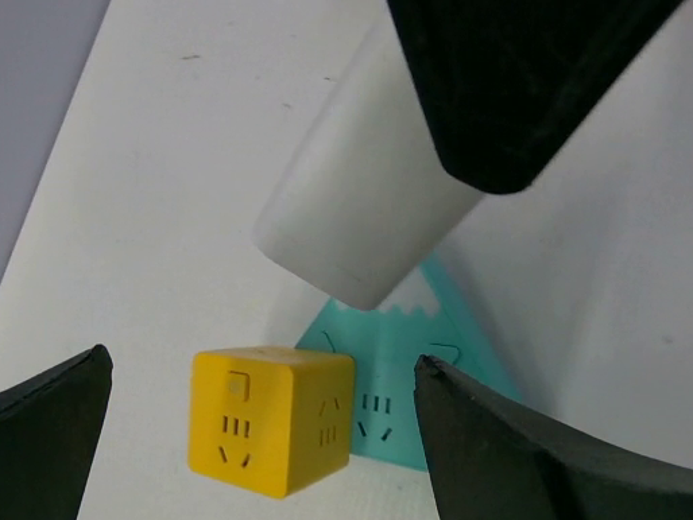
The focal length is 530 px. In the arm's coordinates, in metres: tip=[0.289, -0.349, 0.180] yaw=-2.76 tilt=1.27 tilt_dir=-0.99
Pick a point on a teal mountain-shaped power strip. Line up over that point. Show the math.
Teal mountain-shaped power strip: at (424, 319)
Spot straight below the gripper: (437, 422)
Error right in the picture ≈ 0.010 m (measured in the arm's xy plane; from this camera angle, the point appears left of the landing spot)
Error up in the picture ≈ 0.044 m
Picture right, in the arm's axes = (cos(yaw), sin(yaw)) = (cos(-2.76), sin(-2.76)) = (-0.928, -0.372)
Picture up, in the arm's axes = (-sin(yaw), cos(yaw)) = (0.372, -0.928)
Move = error right × picture right + error up × picture up = 0.010 × (-0.928, -0.372) + 0.044 × (0.372, -0.928) = (0.007, -0.045) m
New position = tip + move = (0.289, -0.349) + (0.007, -0.045) = (0.296, -0.394) m
Distance to move = √(0.007² + (-0.045)²) = 0.046 m
Lined up before moving (within 0.02 m)? 0.046 ≥ 0.02, so no
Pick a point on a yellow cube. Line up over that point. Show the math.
Yellow cube: at (271, 406)
Spot straight below the gripper: (437, 422)
Error right in the picture ≈ -0.045 m
Error up in the picture ≈ 0.001 m
Picture right, in the arm's axes = (cos(yaw), sin(yaw)) = (cos(-2.76), sin(-2.76)) = (-0.928, -0.372)
Picture up, in the arm's axes = (-sin(yaw), cos(yaw)) = (0.372, -0.928)
Move = error right × picture right + error up × picture up = -0.045 × (-0.928, -0.372) + 0.001 × (0.372, -0.928) = (0.042, 0.016) m
New position = tip + move = (0.289, -0.349) + (0.042, 0.016) = (0.331, -0.333) m
Distance to move = √(0.042² + 0.016²) = 0.045 m
Lined up before moving (within 0.02 m)? 0.045 ≥ 0.02, so no
